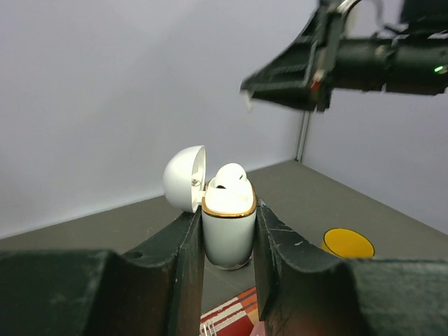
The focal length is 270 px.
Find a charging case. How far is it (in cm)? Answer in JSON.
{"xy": [229, 213], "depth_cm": 10.4}
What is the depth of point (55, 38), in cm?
52.6
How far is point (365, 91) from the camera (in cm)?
30.3
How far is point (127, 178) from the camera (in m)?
0.724
